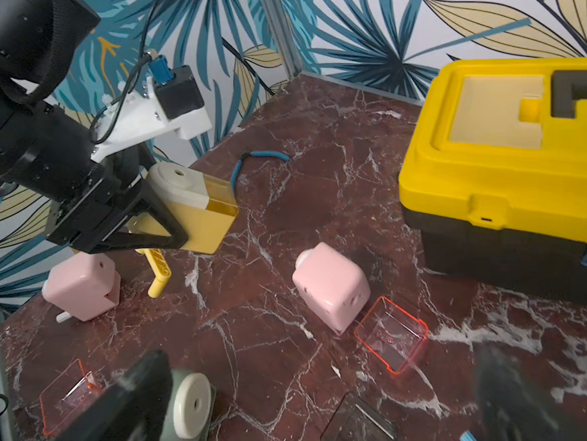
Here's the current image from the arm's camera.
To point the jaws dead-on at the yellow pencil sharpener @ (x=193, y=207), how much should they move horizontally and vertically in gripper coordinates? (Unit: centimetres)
11.9 to the left, 8.1 down
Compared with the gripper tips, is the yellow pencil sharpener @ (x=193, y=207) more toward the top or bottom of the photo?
top
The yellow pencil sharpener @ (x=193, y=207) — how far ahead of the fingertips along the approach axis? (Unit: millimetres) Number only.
205
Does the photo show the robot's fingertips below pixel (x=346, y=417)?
no
